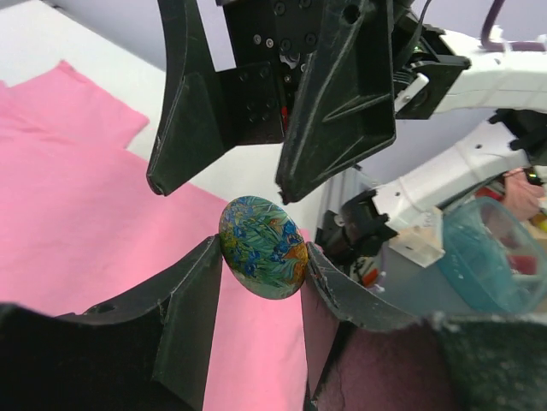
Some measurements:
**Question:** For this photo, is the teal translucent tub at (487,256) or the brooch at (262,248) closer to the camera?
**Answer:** The brooch.

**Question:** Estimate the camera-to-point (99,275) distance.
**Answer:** Around 41.8 centimeters.

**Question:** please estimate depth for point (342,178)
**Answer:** Around 79.0 centimeters.

